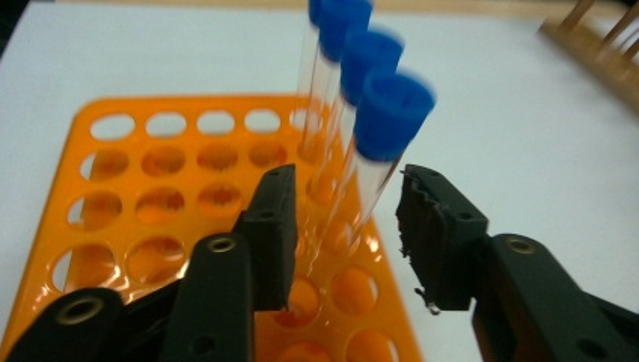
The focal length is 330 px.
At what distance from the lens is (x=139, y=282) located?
11.0 cm

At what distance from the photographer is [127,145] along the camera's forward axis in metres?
0.14

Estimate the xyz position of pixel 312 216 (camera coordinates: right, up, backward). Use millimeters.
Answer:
(-3, -14, -137)

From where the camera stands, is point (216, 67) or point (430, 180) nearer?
point (430, 180)

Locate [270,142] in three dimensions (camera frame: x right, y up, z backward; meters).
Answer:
(-0.024, 0.019, -0.158)

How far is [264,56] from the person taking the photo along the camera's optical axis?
0.914ft

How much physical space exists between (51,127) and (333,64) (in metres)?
0.19

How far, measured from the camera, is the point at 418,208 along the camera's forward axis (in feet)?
0.29

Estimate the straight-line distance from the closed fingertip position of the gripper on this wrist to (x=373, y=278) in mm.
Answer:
38

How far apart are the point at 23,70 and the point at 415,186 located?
0.919 feet

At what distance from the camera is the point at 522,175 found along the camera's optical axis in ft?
0.79

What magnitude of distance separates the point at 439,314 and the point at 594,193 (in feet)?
0.56

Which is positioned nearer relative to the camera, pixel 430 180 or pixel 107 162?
pixel 430 180

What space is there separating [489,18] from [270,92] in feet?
1.01

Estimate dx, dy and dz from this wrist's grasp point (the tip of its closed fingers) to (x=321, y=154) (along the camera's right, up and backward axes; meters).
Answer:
(-0.009, 0.014, -0.038)

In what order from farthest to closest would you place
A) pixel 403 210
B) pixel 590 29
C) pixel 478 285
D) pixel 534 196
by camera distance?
pixel 590 29 > pixel 534 196 > pixel 403 210 > pixel 478 285

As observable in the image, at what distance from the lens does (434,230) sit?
0.263 feet

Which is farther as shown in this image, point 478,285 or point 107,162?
point 107,162

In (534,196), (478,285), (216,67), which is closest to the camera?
(478,285)

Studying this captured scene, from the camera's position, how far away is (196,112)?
0.16 meters

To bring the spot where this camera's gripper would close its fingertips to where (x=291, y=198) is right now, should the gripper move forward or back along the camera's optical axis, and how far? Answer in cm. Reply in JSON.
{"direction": "back", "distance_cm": 2.3}

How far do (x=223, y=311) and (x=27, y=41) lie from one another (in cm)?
30.6

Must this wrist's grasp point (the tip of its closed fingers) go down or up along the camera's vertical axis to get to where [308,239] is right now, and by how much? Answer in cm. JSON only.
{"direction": "down", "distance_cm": 2.1}

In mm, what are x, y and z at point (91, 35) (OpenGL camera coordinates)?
(-183, 117, -260)

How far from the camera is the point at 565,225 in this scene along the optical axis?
21.8 centimetres

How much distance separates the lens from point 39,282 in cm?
10.4

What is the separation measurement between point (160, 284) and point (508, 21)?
18.23 inches
